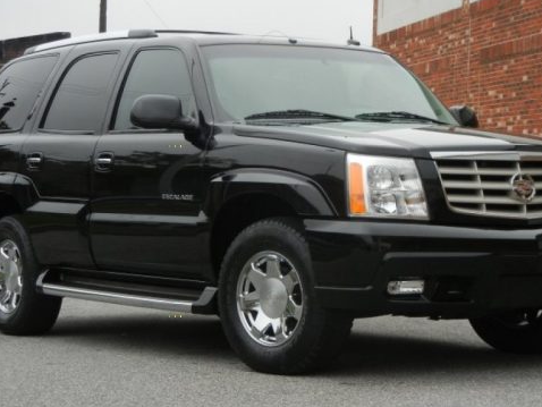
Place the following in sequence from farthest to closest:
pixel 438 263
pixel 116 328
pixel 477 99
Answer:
pixel 477 99, pixel 116 328, pixel 438 263

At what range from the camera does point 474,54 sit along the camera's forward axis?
20.2m

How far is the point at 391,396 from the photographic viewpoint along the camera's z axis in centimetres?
626

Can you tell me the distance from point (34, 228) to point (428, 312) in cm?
349

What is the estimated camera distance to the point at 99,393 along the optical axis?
6469 mm

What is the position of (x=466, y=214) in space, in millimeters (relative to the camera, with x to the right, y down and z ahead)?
(1000, 58, 6527)

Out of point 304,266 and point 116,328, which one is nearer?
point 304,266

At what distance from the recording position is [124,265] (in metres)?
8.13

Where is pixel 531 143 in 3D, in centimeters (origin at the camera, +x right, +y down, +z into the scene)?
(141, -33, 691)

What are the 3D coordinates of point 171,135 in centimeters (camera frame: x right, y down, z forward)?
(-60, -41, 777)

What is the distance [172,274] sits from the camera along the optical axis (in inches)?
306

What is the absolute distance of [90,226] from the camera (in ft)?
27.4

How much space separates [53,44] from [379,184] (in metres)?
4.02

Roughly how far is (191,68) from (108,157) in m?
0.84

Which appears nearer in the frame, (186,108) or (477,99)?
(186,108)

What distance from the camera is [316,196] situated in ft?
21.7

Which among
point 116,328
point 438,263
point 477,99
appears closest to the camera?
point 438,263

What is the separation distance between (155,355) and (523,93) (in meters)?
11.7

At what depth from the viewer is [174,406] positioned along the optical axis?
605cm

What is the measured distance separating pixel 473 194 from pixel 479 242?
0.28 m

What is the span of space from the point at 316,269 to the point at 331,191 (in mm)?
408

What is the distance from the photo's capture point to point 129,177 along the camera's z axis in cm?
801

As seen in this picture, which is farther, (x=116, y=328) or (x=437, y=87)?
(x=437, y=87)
